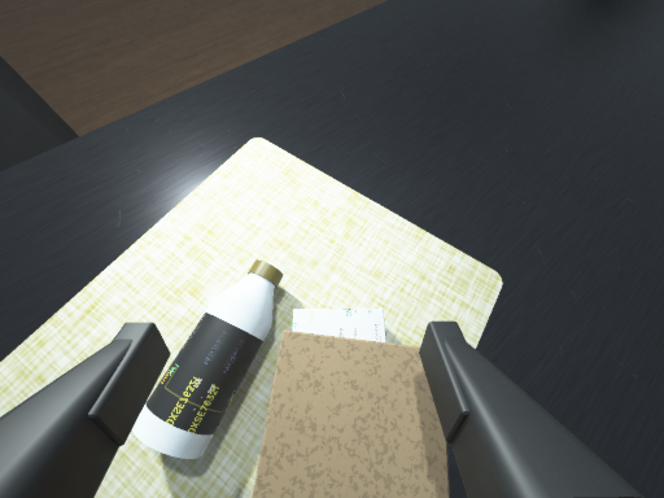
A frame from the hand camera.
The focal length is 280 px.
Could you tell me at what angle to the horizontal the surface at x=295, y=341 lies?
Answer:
0 degrees
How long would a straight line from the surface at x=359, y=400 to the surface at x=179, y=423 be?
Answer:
155 millimetres
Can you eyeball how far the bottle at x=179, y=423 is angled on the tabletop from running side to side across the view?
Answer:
66 degrees
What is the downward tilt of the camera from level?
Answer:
65 degrees
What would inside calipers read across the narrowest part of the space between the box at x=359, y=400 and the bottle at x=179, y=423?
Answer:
35 millimetres
